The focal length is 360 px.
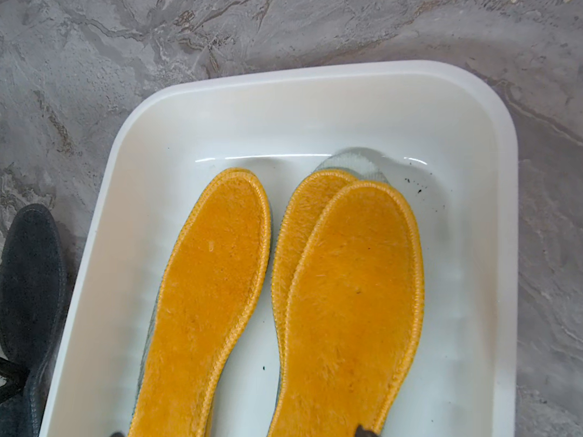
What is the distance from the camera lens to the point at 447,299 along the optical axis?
0.236m

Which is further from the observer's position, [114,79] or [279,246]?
[114,79]

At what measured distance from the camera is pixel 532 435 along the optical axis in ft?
0.691

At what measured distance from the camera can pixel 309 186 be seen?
0.263 metres

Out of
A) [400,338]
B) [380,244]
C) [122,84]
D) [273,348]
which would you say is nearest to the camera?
[400,338]

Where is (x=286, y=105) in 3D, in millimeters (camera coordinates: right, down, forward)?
(-6, -73, 262)

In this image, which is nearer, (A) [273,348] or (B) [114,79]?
(A) [273,348]

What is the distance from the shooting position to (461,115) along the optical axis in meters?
0.209

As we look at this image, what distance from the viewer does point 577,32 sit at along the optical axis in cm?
27.2

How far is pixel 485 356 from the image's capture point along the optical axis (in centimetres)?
17.3

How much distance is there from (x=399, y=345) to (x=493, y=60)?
20.0cm

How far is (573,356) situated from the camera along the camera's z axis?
0.218 metres

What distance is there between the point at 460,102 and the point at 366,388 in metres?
0.152

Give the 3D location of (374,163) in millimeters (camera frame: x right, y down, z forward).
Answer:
(56, -35, 267)

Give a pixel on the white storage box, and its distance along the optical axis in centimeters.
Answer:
(307, 76), 23.8 centimeters

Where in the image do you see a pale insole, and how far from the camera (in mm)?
(356, 160), 264 mm

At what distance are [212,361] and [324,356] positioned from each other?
7.7cm

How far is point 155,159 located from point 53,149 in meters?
0.193

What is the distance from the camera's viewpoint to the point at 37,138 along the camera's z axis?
0.406m
